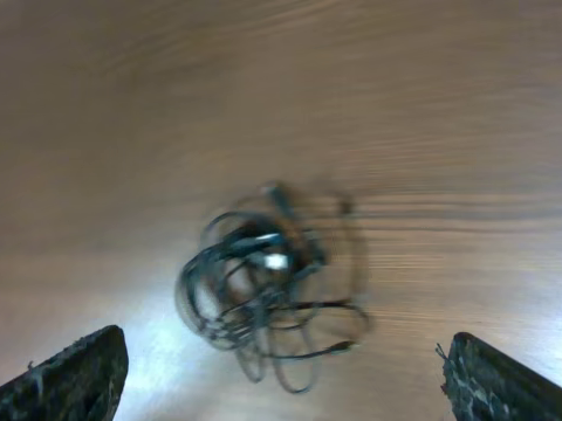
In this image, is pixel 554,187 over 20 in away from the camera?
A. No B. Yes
A. No
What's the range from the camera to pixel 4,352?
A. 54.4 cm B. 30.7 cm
A. 54.4 cm
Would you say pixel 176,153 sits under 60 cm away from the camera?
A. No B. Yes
B. Yes
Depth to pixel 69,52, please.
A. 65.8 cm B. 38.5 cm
B. 38.5 cm
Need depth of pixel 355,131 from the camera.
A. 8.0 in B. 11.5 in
B. 11.5 in
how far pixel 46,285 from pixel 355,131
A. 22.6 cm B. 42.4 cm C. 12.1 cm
B. 42.4 cm
